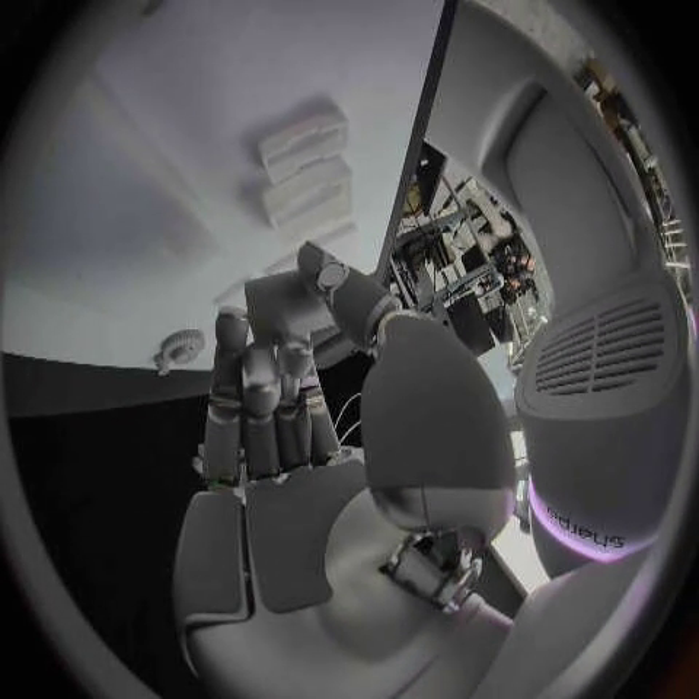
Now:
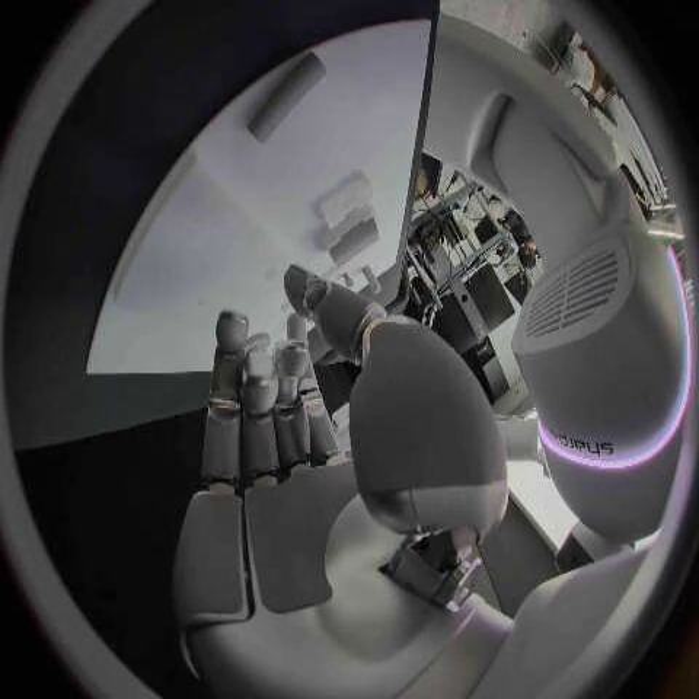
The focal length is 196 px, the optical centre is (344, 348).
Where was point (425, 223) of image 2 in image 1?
[414, 240]
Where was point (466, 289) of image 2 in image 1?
[448, 314]
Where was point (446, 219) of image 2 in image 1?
[435, 240]
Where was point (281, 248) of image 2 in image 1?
[198, 207]
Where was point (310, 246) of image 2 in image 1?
[248, 213]
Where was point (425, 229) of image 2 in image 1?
[413, 246]
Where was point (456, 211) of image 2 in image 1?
[446, 234]
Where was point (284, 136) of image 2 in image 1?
out of view
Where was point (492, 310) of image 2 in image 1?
[473, 341]
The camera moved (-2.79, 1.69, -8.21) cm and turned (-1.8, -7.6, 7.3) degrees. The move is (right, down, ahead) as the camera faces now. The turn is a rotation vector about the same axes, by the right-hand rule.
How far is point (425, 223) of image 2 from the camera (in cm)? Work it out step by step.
Match in image 1: (414, 240)
Lens distortion: too large to triangulate
Estimated depth ≈ 106.8 cm
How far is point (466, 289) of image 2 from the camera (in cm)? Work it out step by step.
Match in image 1: (448, 314)
Lens distortion: too large to triangulate
Estimated depth ≈ 108.7 cm
